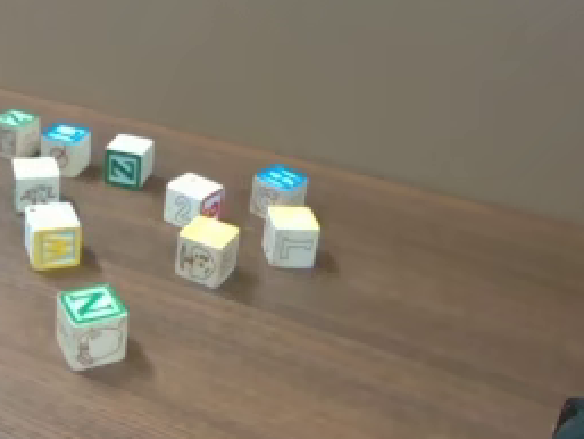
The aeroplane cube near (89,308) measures 35 mm across.
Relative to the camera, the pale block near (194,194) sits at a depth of 510 mm.
